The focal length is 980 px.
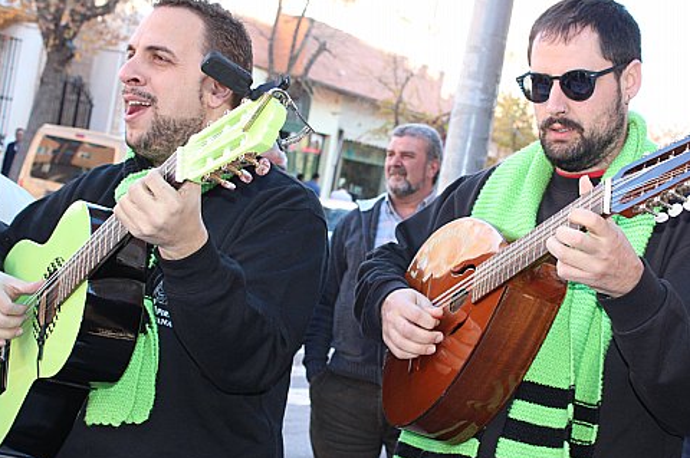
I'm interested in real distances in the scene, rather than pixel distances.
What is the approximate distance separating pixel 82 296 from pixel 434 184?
3.77 m

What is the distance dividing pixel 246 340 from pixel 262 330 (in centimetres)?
5

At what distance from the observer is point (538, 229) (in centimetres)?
235

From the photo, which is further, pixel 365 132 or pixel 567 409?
pixel 365 132

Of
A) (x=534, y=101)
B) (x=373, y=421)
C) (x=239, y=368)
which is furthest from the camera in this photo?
(x=373, y=421)

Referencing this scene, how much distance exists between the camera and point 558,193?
107 inches

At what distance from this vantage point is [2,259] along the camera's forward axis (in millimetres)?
3048

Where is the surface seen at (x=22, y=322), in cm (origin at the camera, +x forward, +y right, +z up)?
(272, -89, -26)

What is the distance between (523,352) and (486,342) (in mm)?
94

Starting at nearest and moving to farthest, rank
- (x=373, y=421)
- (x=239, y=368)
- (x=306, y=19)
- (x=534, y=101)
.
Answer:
(x=239, y=368), (x=534, y=101), (x=373, y=421), (x=306, y=19)

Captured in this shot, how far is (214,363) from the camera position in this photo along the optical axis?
214 centimetres

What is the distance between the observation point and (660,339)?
6.86ft

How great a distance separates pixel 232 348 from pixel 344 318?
8.80ft

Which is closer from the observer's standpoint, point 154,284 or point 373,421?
point 154,284

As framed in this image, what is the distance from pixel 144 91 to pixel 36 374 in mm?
772

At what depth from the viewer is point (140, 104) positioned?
249 centimetres

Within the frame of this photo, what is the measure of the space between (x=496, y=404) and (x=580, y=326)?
282 millimetres

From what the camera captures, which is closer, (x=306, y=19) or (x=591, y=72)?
(x=591, y=72)

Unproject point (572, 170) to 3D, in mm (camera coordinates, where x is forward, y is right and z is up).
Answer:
(2592, 603, 156)

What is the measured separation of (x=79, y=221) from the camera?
2.56 metres

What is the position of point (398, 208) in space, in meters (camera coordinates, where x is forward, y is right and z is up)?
(5.21, 0.29, 0.11)

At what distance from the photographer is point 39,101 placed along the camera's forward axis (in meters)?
16.8

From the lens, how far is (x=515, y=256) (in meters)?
2.40
